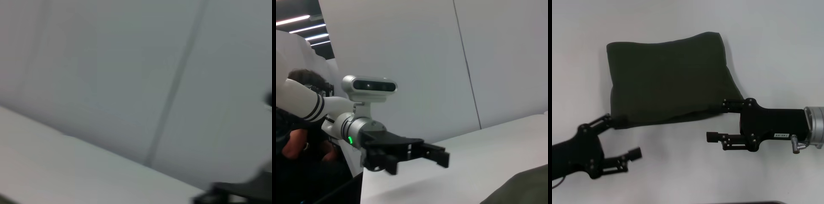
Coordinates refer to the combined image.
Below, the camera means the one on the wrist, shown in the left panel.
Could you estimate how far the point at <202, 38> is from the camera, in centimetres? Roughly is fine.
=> 90
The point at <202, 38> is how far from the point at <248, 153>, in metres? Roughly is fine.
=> 0.26
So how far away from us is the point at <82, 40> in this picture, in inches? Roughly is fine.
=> 39
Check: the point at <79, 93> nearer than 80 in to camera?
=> yes
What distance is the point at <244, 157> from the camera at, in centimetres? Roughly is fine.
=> 88
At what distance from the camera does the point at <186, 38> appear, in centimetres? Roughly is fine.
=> 91
